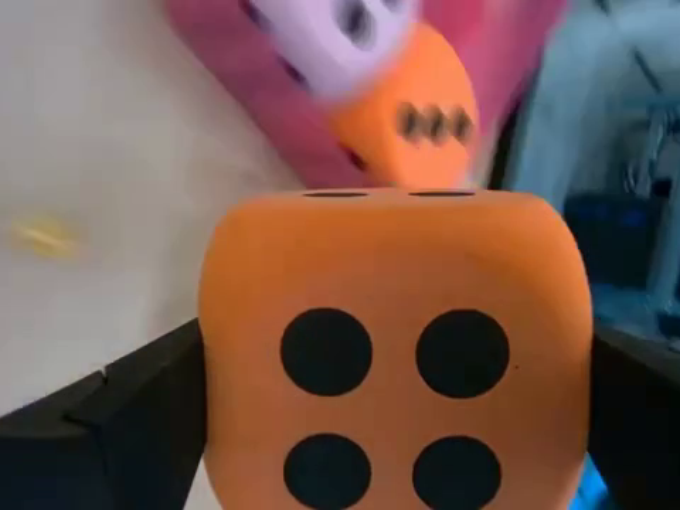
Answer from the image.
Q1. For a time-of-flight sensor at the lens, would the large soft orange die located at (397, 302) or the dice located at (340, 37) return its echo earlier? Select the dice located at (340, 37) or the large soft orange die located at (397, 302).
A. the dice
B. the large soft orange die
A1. B

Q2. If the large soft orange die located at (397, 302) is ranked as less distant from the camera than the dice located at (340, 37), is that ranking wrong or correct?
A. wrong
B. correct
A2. B

